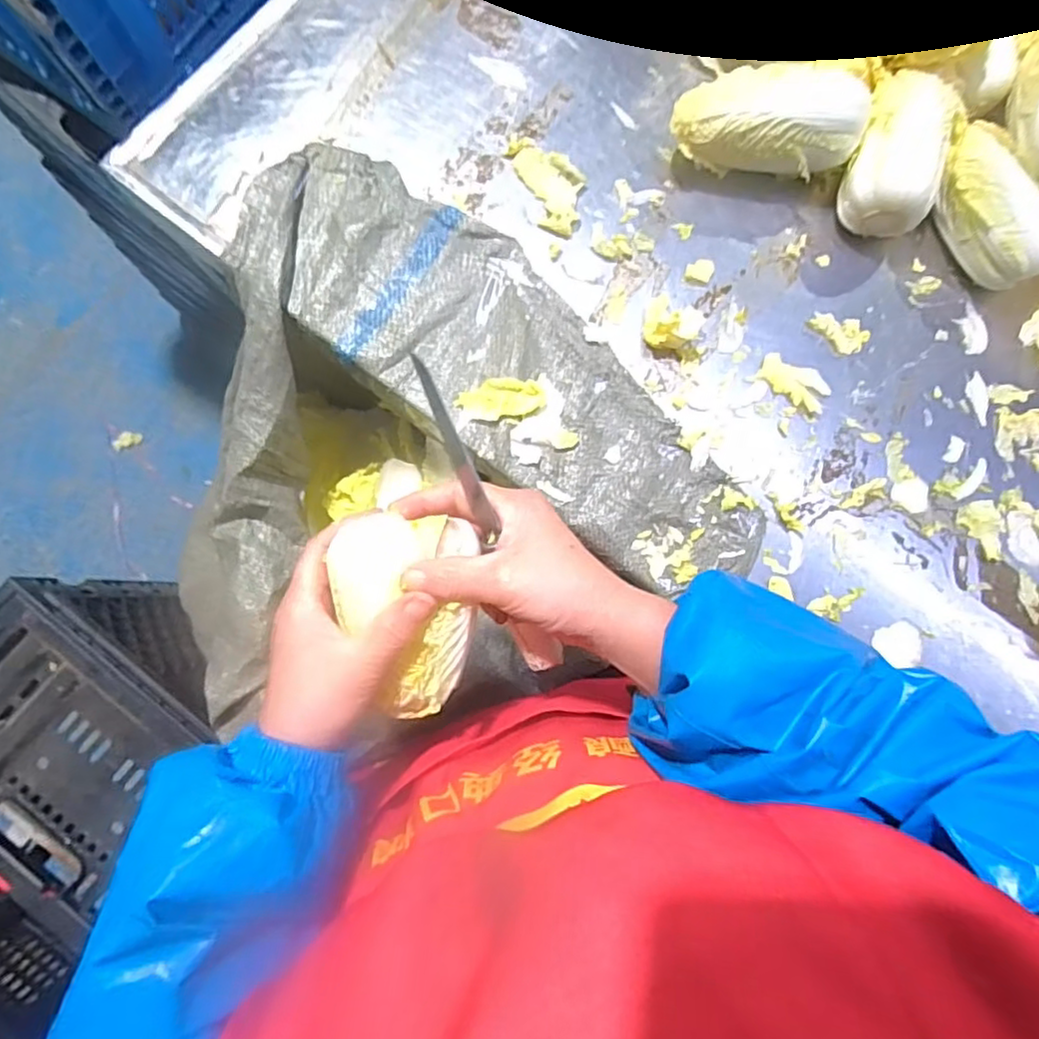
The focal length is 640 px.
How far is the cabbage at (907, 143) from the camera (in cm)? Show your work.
Endpoints: (932, 74), (871, 238)
Real size ~ 14.3 cm
Size in pixels = sqrt((932 - 871)**2 + (238 - 74)**2) = 175 px
Depth = focal length * real size / size in pixels = 640 * 14.3 / 175 = 52.3 cm
